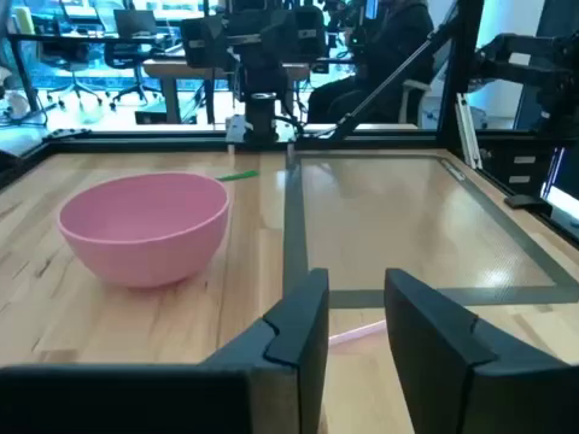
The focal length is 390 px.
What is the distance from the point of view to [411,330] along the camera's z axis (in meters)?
0.080

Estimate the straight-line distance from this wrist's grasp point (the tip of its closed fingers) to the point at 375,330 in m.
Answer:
0.242

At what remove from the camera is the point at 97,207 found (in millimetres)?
410

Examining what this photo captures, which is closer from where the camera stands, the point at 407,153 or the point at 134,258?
the point at 134,258

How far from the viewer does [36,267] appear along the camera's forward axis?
418 millimetres

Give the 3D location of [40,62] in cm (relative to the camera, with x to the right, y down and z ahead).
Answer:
(-223.7, -139.9, 371.4)

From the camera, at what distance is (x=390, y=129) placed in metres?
0.804

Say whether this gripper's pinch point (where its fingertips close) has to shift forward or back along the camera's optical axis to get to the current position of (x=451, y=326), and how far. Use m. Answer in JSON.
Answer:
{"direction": "back", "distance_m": 0.040}

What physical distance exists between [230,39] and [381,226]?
0.331 m

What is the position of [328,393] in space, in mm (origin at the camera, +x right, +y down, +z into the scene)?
(28, 126, 274)

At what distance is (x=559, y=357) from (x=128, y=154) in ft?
2.308

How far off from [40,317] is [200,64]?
36.2 centimetres

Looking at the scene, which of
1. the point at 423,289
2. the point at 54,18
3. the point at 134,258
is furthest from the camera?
the point at 54,18

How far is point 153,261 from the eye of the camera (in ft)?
1.099

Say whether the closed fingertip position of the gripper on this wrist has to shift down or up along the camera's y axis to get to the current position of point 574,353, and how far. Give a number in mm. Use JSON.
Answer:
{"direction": "down", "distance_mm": 91}

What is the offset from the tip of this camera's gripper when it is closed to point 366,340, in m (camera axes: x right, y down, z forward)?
(0.045, 0.083, 0.213)

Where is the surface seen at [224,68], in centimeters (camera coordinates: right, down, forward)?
(-8.8, -20.7, 55.3)

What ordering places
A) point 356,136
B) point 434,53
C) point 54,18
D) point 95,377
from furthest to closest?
point 54,18, point 356,136, point 434,53, point 95,377

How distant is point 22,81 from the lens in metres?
3.728

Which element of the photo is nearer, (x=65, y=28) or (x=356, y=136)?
(x=356, y=136)

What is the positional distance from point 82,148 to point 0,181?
166 millimetres

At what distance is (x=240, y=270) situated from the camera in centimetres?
40.7

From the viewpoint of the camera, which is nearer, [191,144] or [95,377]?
[95,377]

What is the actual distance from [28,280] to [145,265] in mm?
147

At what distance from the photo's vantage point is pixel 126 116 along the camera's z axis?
354.3 centimetres

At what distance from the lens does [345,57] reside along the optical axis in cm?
207.3

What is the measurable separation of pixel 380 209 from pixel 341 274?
16.1 cm
